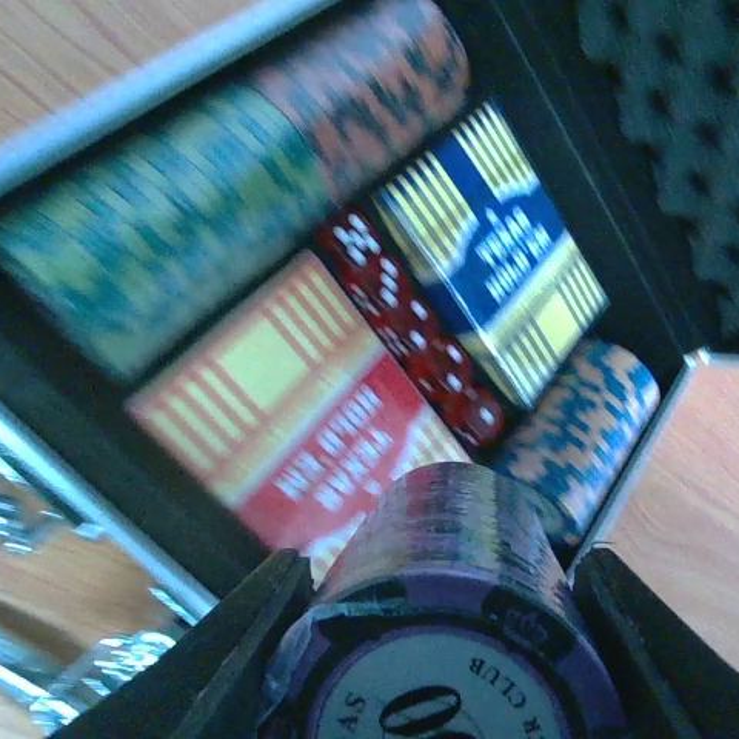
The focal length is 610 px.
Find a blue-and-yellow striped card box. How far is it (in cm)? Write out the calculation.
Position in the image: (473, 222)
Edges: (431, 149), (558, 364)
Apparent size = √((558 - 431)² + (364 - 149)²) = 250 px
Actual size ≈ 9.1 cm
Depth = focal length × actual size / apparent size = 610 × 9.1 / 250 = 22.2 cm
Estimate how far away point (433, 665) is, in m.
0.068
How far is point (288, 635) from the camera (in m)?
0.070
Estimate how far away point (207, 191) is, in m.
0.137
